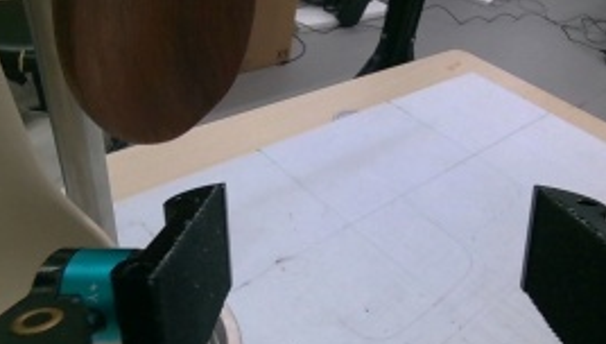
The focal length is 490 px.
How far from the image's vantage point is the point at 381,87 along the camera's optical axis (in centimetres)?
68.2

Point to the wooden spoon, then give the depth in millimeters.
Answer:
(157, 26), 147 millimeters

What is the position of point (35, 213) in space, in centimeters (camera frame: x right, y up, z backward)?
(-9.6, -1.5, -18.2)

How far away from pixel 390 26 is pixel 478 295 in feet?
4.24

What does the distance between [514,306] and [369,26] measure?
239.7 centimetres

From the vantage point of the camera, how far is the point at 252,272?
371 millimetres

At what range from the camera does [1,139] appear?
160 millimetres

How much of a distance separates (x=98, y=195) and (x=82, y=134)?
0.101 ft

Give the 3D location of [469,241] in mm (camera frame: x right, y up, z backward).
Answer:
(149, -62, -430)

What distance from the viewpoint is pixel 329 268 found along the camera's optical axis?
38.5 cm

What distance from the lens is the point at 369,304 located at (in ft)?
1.19

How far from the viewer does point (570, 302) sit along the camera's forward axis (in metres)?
0.09

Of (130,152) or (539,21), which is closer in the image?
(130,152)

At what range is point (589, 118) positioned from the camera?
0.68 meters

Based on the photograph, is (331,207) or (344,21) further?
(344,21)

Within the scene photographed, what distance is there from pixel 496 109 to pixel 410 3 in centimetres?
94.3

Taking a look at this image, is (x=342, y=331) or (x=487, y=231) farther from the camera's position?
(x=487, y=231)

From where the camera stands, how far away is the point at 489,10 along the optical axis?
3.13 m
